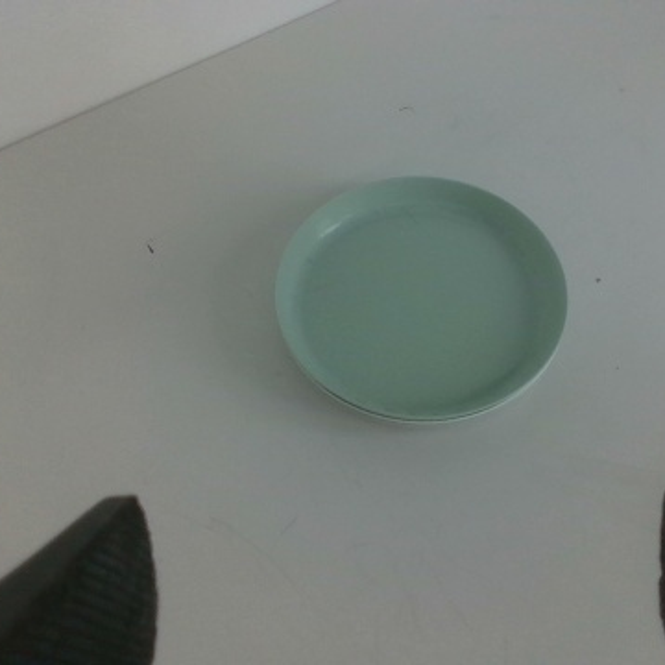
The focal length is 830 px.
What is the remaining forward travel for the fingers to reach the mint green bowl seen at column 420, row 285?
roughly 43.2 centimeters
